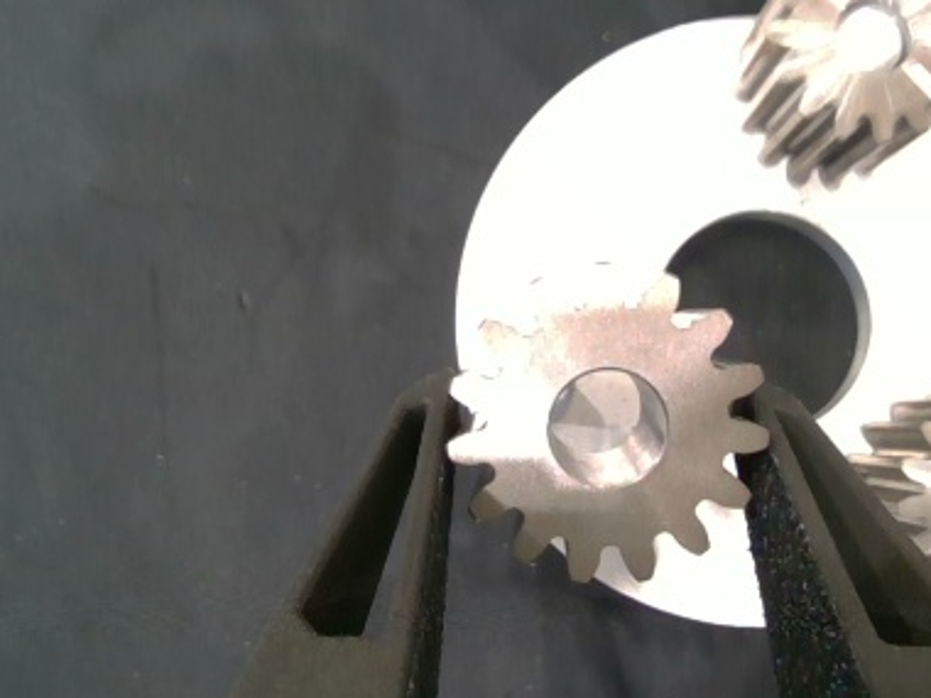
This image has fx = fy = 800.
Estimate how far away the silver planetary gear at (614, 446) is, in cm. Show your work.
True size: about 3.6 cm
Edges: (574, 306), (651, 572)
Size in pixels = sqrt((651 - 574)^2 + (572 - 306)^2) = 277 px
Depth = focal length * true size / size in pixels = 800 * 3.6 / 277 = 10.4 cm
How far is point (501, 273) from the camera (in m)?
0.175
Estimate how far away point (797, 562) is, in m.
0.092
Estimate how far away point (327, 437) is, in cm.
18.3
